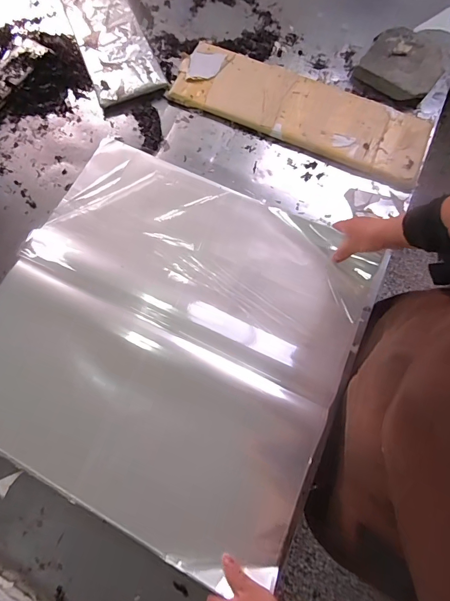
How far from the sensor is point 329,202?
26.91 inches

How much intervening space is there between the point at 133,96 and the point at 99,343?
501mm

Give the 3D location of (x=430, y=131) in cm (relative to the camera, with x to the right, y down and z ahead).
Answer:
(39.1, -33.6, 70.5)

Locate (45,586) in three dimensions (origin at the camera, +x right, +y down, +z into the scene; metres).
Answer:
(-0.253, 0.380, 0.543)

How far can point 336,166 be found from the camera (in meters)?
0.705

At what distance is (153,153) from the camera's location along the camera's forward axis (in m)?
0.658

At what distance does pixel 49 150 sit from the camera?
659mm

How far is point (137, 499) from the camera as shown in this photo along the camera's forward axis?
1.821ft

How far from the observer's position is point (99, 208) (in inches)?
24.45

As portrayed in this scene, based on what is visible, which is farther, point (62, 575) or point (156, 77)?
point (156, 77)

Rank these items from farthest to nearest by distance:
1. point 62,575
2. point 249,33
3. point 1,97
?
point 249,33
point 1,97
point 62,575

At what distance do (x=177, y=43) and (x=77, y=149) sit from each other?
1.117 feet

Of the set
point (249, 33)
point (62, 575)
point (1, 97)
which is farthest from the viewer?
point (249, 33)

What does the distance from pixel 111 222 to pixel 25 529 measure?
1.553 feet

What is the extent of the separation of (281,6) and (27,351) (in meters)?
0.907

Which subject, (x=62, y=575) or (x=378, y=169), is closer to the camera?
(x=62, y=575)

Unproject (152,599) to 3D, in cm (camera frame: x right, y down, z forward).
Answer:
(-10.5, 38.3, 54.5)

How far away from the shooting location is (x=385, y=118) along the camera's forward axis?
700 millimetres

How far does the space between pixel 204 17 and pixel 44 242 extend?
641mm

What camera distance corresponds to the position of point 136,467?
0.572 m

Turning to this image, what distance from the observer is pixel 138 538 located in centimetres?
53.7

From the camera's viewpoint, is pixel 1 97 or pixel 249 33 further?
pixel 249 33

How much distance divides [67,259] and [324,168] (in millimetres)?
511
